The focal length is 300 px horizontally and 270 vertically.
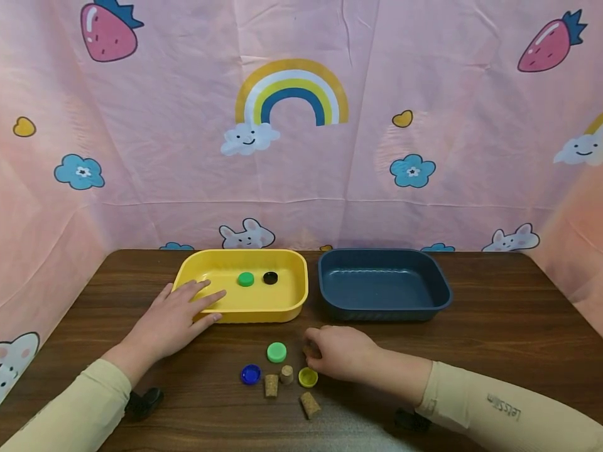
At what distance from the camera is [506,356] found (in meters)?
0.517

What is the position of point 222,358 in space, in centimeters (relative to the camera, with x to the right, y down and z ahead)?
(-13.2, 24.8, 50.9)

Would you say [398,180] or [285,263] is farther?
[285,263]

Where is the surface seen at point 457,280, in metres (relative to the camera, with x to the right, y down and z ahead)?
(0.337, 0.131, 0.650)

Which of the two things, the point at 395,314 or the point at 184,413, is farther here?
the point at 395,314

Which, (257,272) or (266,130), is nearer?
(266,130)

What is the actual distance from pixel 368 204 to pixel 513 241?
38.9 centimetres

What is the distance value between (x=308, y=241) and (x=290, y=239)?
4.3cm

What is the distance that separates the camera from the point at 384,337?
54.4 centimetres

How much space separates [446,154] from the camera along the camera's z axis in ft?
1.810

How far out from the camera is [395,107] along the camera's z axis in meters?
0.495

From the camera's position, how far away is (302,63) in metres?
0.447

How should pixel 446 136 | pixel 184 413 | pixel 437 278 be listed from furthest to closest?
1. pixel 437 278
2. pixel 446 136
3. pixel 184 413

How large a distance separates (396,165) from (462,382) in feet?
1.296

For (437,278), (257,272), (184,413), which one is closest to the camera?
(184,413)

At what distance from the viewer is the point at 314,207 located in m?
0.636

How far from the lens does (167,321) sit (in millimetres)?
455

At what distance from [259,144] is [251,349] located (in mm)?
397

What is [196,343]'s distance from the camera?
1.728ft

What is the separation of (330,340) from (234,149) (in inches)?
15.18

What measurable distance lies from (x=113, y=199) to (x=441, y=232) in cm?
70.9

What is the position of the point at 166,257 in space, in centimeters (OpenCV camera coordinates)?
(-31.3, 8.2, 70.4)

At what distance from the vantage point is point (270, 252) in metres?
0.658
